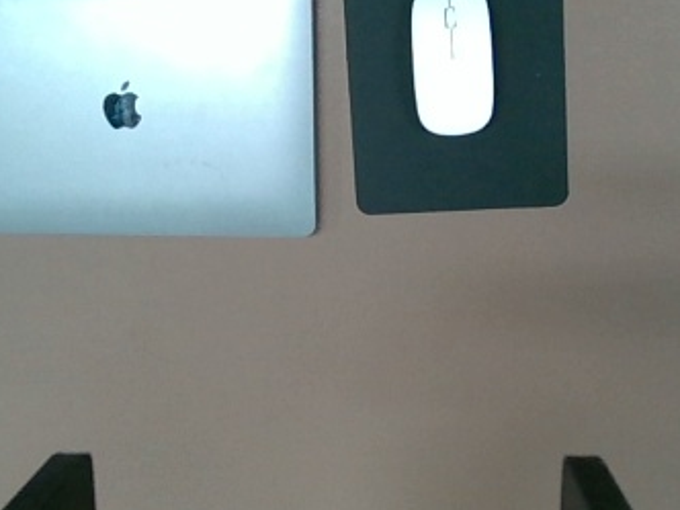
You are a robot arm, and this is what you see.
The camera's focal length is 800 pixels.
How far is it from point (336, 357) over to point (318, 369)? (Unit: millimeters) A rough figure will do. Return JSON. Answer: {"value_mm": 19}
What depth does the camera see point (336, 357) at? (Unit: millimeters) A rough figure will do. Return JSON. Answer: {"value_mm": 658}
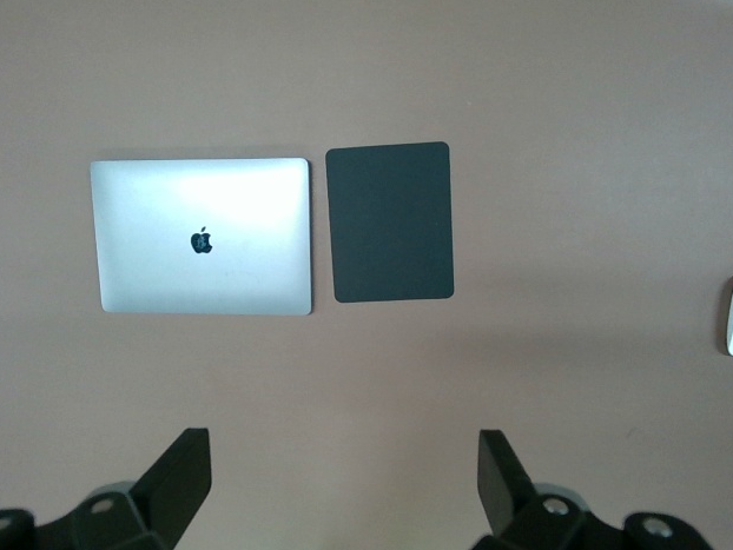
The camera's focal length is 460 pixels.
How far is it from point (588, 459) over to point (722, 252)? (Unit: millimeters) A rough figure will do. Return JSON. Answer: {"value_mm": 336}
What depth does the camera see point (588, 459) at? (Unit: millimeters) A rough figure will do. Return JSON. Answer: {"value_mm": 641}
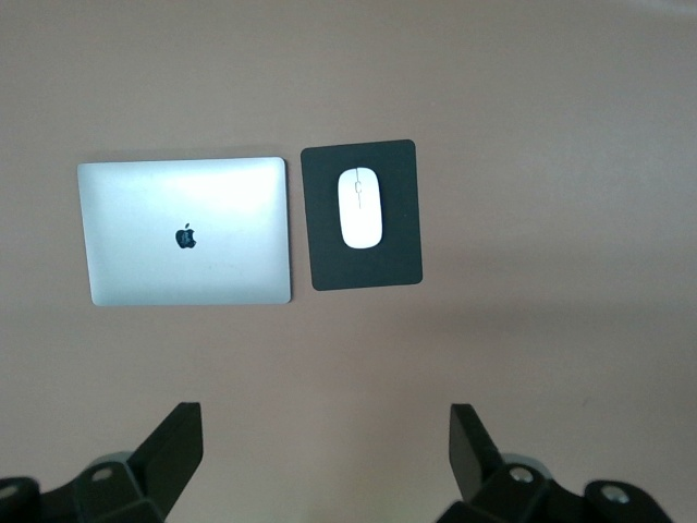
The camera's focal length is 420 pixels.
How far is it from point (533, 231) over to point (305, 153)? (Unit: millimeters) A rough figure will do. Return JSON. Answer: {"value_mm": 349}
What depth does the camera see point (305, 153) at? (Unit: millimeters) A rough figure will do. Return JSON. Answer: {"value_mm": 602}
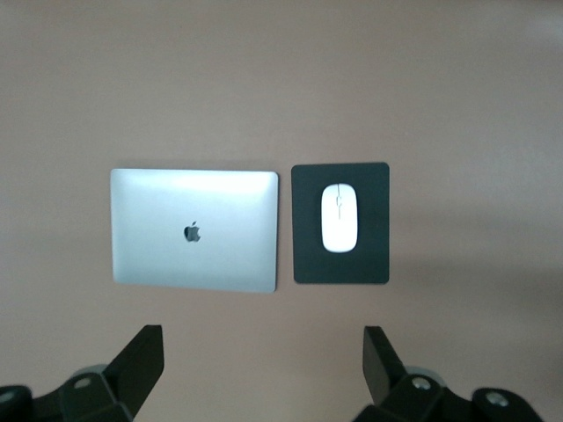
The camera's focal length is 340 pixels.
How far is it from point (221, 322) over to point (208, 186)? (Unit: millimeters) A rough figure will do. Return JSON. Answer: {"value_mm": 248}
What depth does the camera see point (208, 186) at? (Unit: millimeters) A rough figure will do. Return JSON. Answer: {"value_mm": 595}
